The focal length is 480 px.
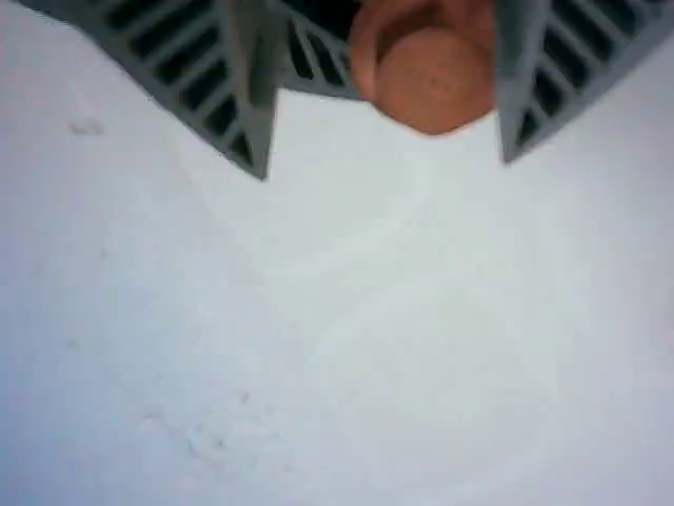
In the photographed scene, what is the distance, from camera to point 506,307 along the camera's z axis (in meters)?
0.249

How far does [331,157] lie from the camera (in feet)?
0.784

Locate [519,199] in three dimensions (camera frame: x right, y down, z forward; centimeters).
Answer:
(10.6, -2.6, 26.3)

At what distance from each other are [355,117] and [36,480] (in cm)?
21.0

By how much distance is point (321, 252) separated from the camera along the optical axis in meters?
0.229

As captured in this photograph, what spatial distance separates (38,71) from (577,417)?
0.307m

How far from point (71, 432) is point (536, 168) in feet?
0.857

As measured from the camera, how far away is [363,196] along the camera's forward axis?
240mm

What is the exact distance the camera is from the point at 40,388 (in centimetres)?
18.9

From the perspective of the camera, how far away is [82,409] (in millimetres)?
192

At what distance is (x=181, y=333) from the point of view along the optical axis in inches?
8.12

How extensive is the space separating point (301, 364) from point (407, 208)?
94 mm

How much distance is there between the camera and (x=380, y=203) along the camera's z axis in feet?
0.793

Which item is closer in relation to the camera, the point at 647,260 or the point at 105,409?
the point at 105,409

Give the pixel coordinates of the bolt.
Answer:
[425,74]

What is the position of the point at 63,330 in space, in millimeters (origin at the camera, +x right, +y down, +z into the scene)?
(-106, 34, 196)

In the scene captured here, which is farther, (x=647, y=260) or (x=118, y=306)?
(x=647, y=260)
